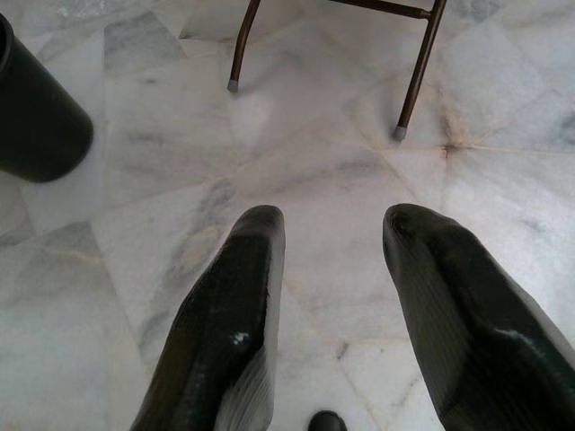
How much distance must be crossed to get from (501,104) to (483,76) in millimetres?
84

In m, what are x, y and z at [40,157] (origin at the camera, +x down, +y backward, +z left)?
(-0.122, -0.836, 0.554)

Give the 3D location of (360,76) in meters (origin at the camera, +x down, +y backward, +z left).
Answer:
(-0.329, -0.885, -0.193)

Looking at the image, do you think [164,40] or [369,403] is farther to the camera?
[164,40]

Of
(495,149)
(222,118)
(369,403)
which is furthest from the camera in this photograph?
(222,118)

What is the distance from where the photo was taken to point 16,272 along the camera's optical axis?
861mm

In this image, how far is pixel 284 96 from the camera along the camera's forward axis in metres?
0.896

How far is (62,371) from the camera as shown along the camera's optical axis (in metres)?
0.761

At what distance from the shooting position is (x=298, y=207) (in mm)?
803

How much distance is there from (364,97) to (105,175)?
66.3 centimetres

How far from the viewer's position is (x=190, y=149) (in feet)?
2.910

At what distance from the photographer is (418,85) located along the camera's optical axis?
769mm

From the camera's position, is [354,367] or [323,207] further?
[323,207]

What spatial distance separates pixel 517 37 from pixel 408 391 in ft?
2.776

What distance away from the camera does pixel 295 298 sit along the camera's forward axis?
72.5cm

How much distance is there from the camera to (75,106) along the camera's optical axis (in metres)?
0.893

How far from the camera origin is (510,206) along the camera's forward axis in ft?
2.409

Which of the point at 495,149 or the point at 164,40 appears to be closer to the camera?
the point at 495,149

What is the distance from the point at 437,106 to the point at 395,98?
0.096m

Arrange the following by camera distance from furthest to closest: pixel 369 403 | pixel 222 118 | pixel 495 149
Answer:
pixel 222 118
pixel 495 149
pixel 369 403

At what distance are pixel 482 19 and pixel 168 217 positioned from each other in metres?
0.907

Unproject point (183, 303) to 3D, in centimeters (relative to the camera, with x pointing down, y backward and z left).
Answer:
(1.6, -6.1, 1.7)

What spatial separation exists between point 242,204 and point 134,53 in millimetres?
559
